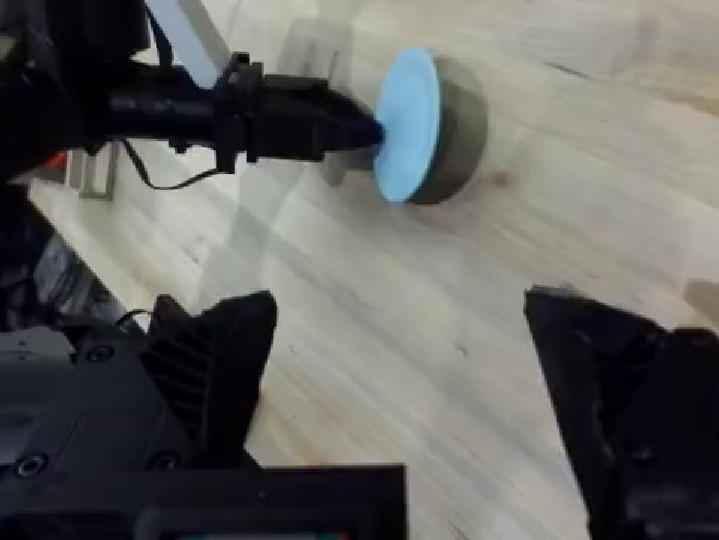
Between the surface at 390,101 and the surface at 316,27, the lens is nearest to the surface at 390,101.
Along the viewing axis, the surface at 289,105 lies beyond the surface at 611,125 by 3 in.
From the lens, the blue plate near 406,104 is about 16 in away.
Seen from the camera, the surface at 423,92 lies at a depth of 15 in.
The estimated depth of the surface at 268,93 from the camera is 17 in.
